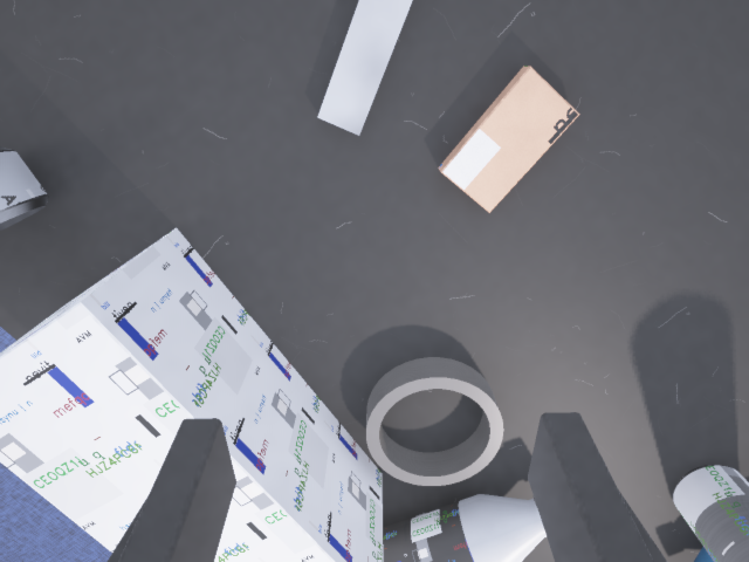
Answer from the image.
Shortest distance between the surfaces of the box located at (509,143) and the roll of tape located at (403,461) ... 108 mm
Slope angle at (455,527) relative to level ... 74°
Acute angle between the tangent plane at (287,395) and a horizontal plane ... 90°
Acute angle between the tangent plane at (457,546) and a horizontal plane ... 50°
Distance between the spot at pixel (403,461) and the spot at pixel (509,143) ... 230 mm
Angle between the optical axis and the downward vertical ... 23°
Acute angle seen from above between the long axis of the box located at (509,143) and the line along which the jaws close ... 50°
